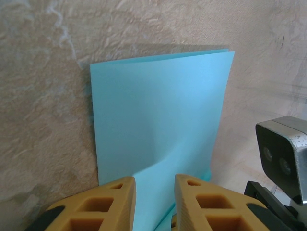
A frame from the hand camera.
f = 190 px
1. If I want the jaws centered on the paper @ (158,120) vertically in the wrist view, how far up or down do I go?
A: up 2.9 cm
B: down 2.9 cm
A: up 2.9 cm
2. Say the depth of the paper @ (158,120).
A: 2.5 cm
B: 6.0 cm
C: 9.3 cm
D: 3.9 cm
C: 9.3 cm
